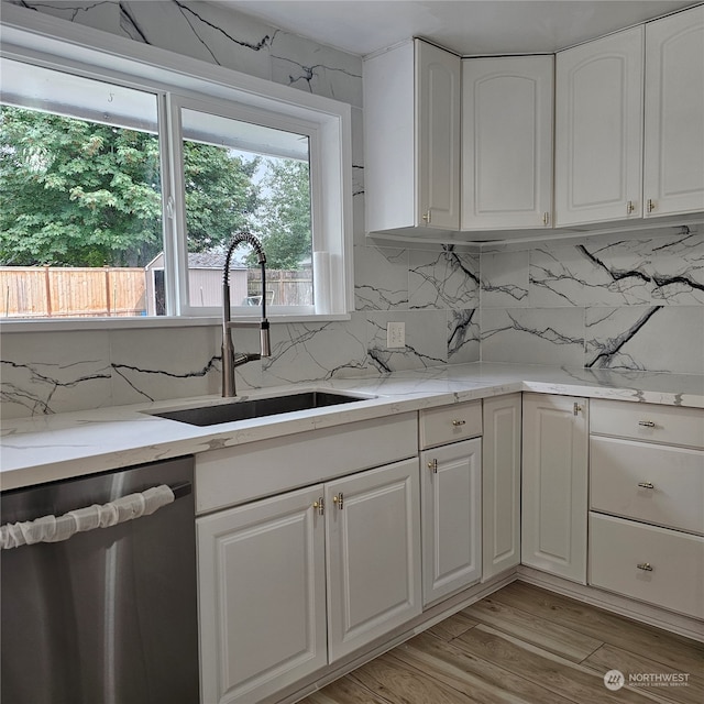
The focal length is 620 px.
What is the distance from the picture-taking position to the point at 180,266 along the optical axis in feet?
7.19

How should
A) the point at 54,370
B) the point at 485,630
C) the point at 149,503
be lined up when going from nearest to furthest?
the point at 149,503
the point at 54,370
the point at 485,630

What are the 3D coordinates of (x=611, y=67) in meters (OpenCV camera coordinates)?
(1.03, -1.13, 2.45)

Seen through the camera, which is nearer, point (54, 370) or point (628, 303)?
point (54, 370)

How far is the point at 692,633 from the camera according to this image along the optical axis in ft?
7.07

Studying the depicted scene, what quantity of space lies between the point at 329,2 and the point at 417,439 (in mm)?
1546

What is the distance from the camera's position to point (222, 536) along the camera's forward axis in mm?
1595

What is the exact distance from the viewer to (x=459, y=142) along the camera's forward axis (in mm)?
2660

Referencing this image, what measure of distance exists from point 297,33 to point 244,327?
119 centimetres

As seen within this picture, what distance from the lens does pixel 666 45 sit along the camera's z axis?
2303 millimetres

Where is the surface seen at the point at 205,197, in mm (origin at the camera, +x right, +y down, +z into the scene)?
(-544, -573, 2287)

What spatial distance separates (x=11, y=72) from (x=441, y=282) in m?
1.98

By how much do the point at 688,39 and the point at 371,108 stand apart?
3.98ft

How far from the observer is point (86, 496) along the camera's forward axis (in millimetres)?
1324

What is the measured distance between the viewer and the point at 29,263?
1876mm

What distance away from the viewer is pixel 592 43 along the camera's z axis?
2.49 metres

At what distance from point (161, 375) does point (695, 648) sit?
204 centimetres

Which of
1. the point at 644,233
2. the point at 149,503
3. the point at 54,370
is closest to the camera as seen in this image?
the point at 149,503

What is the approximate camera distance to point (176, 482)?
4.86 ft

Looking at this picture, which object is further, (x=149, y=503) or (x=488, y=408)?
(x=488, y=408)

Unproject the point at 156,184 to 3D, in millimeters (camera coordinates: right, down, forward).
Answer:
(-682, -586, 2156)

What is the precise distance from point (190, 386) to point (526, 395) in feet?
4.36

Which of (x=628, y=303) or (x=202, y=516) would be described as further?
(x=628, y=303)
